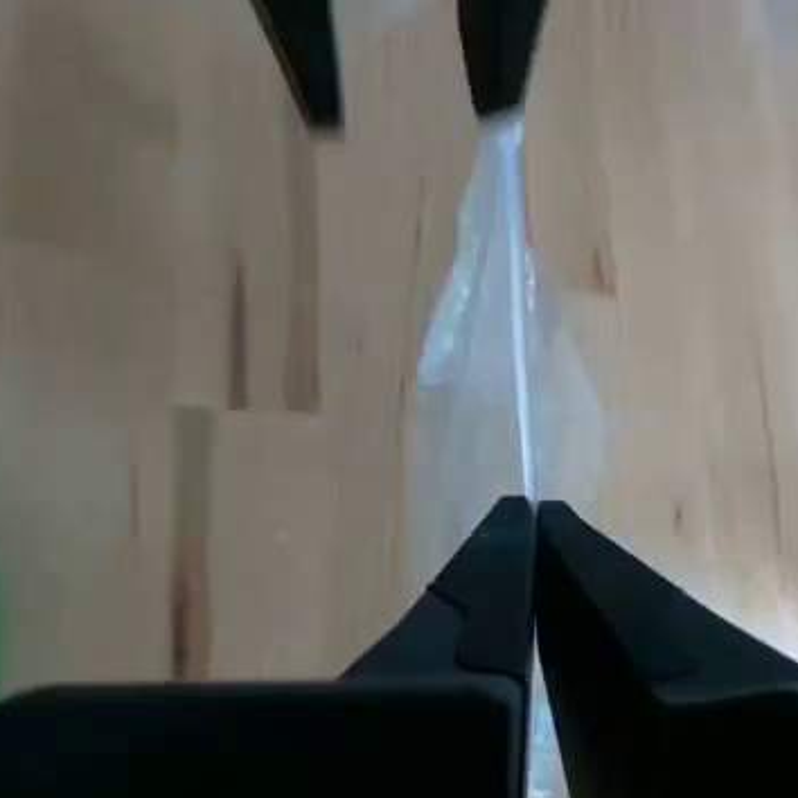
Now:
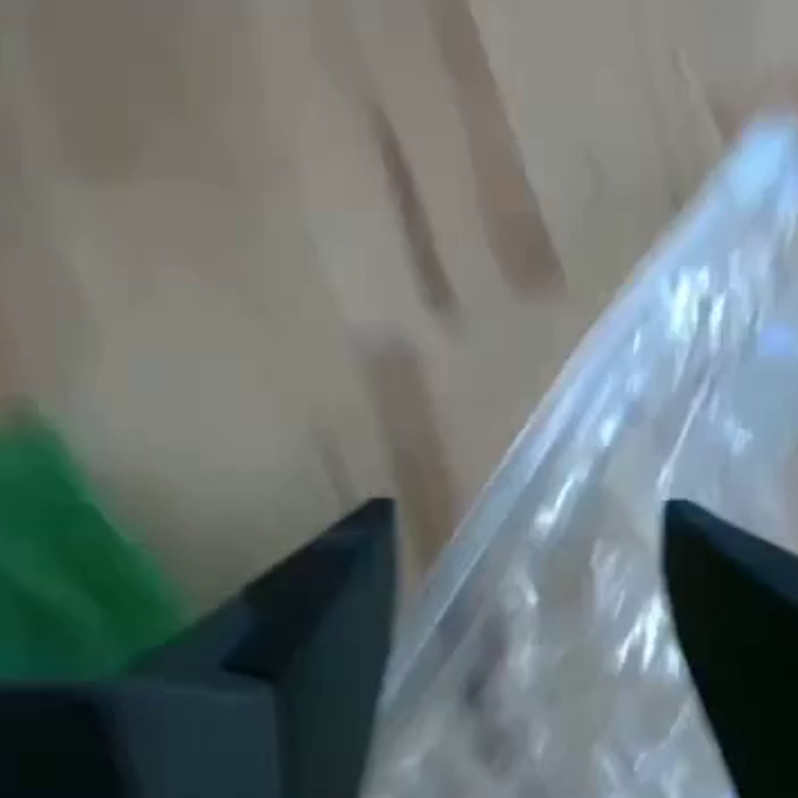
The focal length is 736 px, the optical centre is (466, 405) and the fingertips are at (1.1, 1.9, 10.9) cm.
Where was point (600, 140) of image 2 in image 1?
[368, 329]
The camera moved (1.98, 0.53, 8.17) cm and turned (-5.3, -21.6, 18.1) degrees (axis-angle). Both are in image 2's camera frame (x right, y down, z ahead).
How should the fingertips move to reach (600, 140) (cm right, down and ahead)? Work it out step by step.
Same point in image 1: (368, 329)
Lens distortion: small
With the camera's turn undone = (368, 329) rotated by (5.3, 21.6, -18.1) degrees = (615, 249)
Shift in y = 249 − 140 = 109 px
Pixels from centre = 249 − 405 = -156 px
Depth = (focal length × move down − pixels from centre × move ahead) / shift = (736 × 0.53 − (-156) × 8.17) / 109 = (390.08 − (-1274.52)) / 109 = 1664.6 / 109 = 15.3 cm
Right of the camera = (x − centre x) × depth / focal length = (600 − 466) × 15.3 / 736 = 2.8 cm
Down from the camera = (y − centre y) × depth / focal length = (140 − 405) × 15.3 / 736 = -5.5 cm
Offset = (right, down, depth) − fingertips = (2.8, -5.5, 15.3) − (1.1, 1.9, 10.9) = (1.7, -7.4, 4.4) cm
Between the fingers? no
